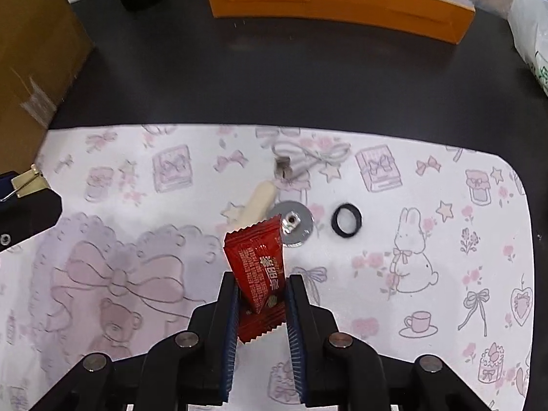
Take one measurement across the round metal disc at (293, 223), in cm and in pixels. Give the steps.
Real size ≈ 3.9 cm
Edges: (280, 201), (305, 241)
Size in pixels = sqrt((305 - 280)^2 + (241 - 201)^2) = 47 px
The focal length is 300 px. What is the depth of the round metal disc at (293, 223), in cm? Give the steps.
Distance = focal length * real size / size in pixels = 300 * 3.9 / 47 = 24.9 cm
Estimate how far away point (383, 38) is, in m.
0.310
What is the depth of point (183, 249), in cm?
24.5
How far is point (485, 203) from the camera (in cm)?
23.5
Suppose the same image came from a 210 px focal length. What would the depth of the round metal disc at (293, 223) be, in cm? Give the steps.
Distance = focal length * real size / size in pixels = 210 * 3.9 / 47 = 17.4 cm
